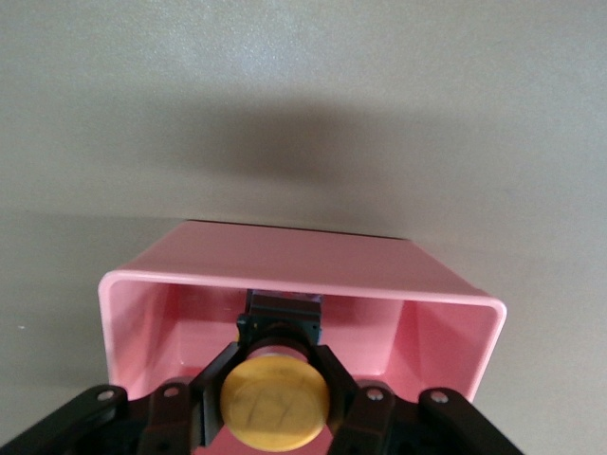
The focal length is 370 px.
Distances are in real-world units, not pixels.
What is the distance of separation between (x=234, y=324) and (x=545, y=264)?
0.598ft

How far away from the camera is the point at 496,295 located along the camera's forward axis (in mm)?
216

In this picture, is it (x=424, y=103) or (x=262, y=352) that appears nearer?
(x=262, y=352)

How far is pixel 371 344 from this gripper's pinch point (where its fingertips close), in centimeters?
7.5

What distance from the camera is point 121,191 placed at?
0.177m

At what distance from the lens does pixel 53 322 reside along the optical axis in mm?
200

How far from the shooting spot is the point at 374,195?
18.8cm

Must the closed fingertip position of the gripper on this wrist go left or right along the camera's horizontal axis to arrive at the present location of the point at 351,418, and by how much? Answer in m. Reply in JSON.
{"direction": "right", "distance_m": 0.023}

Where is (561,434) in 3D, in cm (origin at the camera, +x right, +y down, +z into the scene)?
(18.5, 14.9, 26.4)

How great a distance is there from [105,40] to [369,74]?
115 mm

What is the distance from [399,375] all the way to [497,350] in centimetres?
7.2

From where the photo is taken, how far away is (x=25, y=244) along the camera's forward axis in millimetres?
183

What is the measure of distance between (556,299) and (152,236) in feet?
0.774

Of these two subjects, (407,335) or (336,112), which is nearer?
(336,112)

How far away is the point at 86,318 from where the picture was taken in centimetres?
20.1

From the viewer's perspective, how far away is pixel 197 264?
13.1 centimetres

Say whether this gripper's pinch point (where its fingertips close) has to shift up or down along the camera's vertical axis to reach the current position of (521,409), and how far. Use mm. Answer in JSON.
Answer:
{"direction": "down", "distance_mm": 66}

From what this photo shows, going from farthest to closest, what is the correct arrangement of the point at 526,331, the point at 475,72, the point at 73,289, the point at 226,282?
1. the point at 526,331
2. the point at 73,289
3. the point at 475,72
4. the point at 226,282

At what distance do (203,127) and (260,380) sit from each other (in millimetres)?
113

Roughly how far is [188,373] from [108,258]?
0.080m

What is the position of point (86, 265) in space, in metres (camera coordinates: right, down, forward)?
(-0.114, 0.019, 0.189)

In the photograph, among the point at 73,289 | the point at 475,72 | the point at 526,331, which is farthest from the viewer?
the point at 526,331

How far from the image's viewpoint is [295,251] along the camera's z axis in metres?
0.158

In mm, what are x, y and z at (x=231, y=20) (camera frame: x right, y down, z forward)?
(-31, -89, 155)

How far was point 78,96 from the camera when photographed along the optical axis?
6.33 inches

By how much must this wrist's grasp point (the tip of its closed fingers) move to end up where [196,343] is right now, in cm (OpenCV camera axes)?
(-5.2, 0.6, 4.5)

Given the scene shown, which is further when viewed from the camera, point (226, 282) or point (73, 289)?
point (73, 289)
